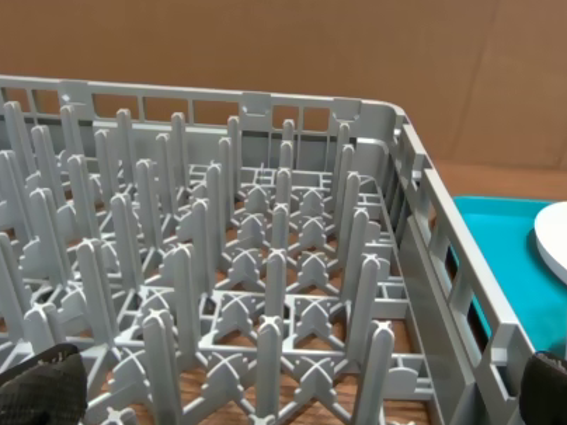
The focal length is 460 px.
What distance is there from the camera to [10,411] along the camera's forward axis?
74 mm

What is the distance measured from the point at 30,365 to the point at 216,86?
547mm

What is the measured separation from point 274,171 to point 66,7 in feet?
1.141

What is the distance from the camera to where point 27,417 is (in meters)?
0.078

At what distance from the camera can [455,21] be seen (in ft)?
1.690

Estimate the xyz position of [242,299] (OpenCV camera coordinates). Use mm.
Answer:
(-27, 58, 309)

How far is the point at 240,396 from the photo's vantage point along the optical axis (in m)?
0.254

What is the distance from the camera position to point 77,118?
46.3cm

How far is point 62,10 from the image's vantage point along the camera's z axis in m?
0.574

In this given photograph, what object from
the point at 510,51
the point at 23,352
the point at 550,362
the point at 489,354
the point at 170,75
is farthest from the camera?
the point at 170,75

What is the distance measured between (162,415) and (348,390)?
11.1 centimetres

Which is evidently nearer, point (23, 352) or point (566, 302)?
point (23, 352)

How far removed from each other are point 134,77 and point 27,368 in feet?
1.913

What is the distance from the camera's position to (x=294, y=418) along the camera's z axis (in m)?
0.263

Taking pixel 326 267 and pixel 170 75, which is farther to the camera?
pixel 170 75

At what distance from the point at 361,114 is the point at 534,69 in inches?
9.72

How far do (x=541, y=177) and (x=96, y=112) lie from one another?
0.533 meters

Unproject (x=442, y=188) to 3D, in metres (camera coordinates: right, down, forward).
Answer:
(0.106, -0.016, 0.298)

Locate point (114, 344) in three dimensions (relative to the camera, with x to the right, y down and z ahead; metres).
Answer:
(-0.101, 0.079, 0.279)

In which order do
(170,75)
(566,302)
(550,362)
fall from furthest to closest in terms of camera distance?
(170,75) → (566,302) → (550,362)

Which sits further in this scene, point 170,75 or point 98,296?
point 170,75

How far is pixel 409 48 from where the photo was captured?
53.7cm

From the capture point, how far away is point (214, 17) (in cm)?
55.0
